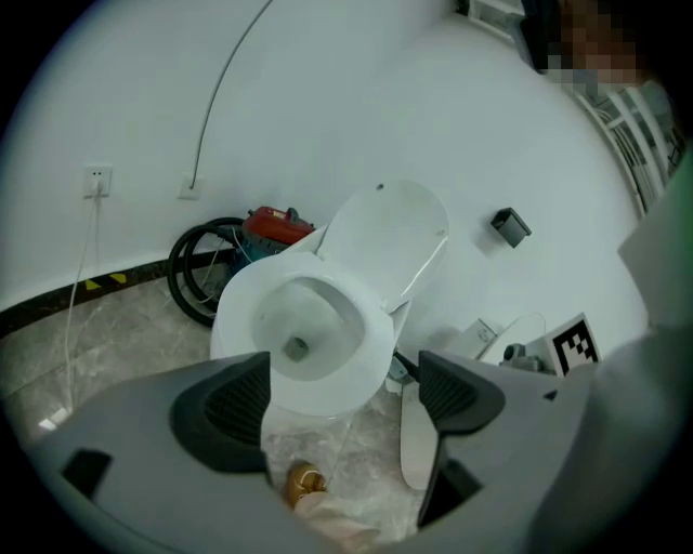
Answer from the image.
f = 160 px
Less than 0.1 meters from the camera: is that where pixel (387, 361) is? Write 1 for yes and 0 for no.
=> 0
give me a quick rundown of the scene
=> A white toilet with its lid up stands on a grey marbled tile floor against plain white walls. A red and teal machine and a coiled black hose sit beside it, and a white cable hangs from a wall socket on the left. The gripper's jaws are at the bottom, with a brown shoe visible between them.
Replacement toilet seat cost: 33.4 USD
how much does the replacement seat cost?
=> 33.4 USD
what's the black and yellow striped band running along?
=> It runs along the bottom of the wall, just above the tiled floor.
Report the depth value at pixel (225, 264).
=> approx. 0.762 meters
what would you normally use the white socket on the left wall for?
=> It's for plugging in electrical devices to give them mains power.
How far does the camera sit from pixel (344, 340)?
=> approx. 0.466 meters
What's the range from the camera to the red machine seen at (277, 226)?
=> approx. 0.593 meters
